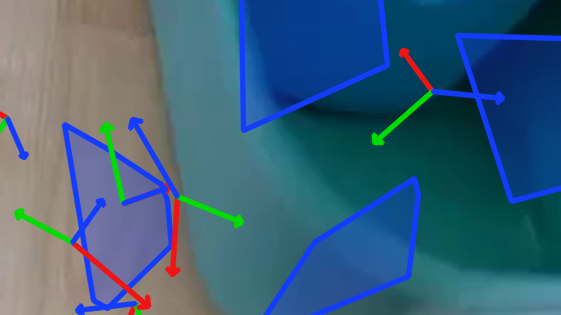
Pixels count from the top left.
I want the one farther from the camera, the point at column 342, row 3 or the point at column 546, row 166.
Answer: I'd go with the point at column 546, row 166.
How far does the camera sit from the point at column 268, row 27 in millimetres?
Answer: It's about 169 mm away.
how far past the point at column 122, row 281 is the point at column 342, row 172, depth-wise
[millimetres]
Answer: By about 39 mm.
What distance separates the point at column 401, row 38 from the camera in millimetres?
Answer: It's 167 mm away.
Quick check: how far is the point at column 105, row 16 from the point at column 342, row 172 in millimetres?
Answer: That's roughly 73 mm.
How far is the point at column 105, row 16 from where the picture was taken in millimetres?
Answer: The depth is 183 mm.
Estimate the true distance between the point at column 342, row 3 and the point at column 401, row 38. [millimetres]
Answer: Roughly 17 mm in a straight line.
